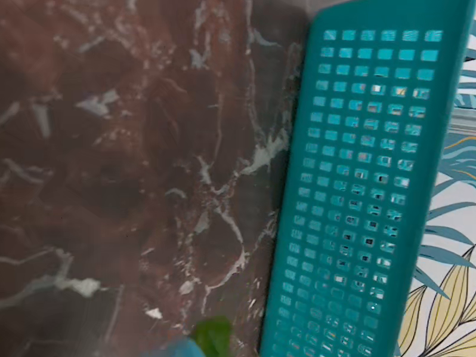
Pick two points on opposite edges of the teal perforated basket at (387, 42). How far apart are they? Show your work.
True size ≈ 10.2 cm
Edge pixels: (290, 155), (431, 187)
Size in pixels = √((431 − 290)² + (187 − 155)²) = 145 px
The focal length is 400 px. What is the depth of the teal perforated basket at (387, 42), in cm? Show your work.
Distance = focal length × true size / size in pixels = 400 × 10.2 / 145 = 28.1 cm
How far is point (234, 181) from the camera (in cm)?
23.4
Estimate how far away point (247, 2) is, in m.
0.204
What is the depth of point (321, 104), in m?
0.289
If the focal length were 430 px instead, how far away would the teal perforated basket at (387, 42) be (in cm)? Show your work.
Distance = focal length × true size / size in pixels = 430 × 10.2 / 145 = 30.2 cm
